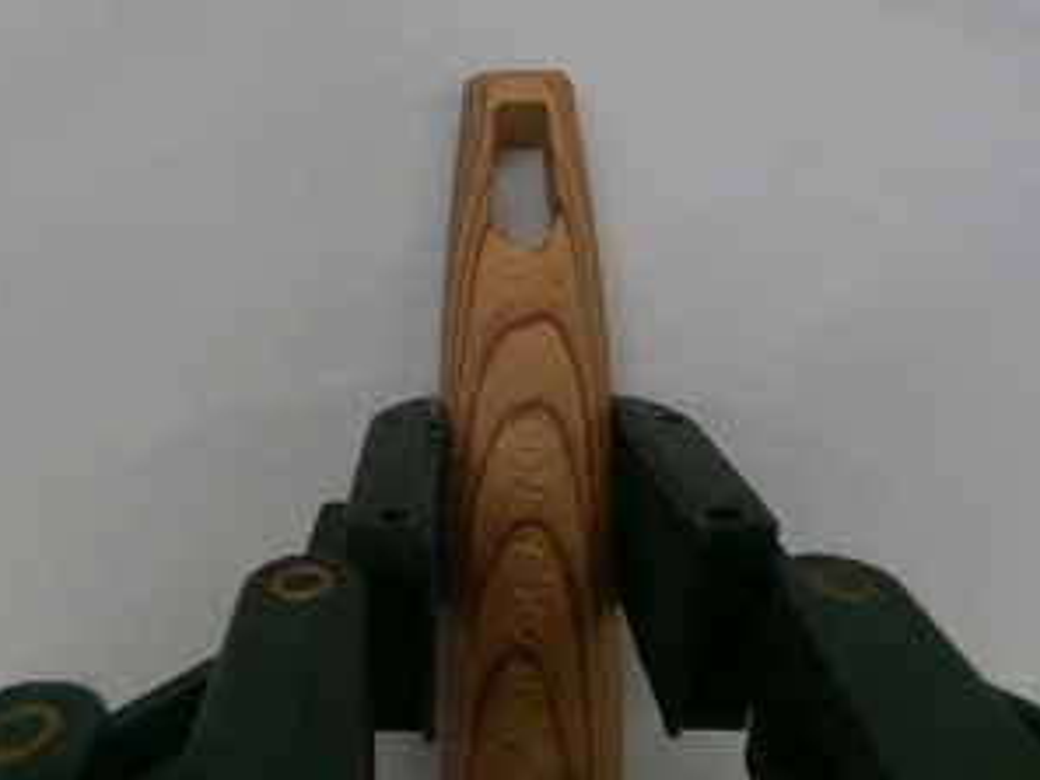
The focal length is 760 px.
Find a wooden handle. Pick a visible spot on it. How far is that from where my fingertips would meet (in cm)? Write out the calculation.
Where the fingertips would meet: at (509, 470), depth ≈ 11.4 cm
Wooden handle: at (527, 383), depth ≈ 8.8 cm
Forward = object depth − fingertip depth = 8.8 − 11.4 = -2.6 cm
Right of the fingertips ≈ 0.0 cm
Down from the fingertips ≈ -1.2 cm
Distance = √(forward² + right² + down²) = √((-2.6)² + 0.0² + (-1.2)²) = 2.9 cm
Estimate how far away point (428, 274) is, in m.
0.12
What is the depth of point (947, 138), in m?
0.12
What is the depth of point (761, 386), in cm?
11.3
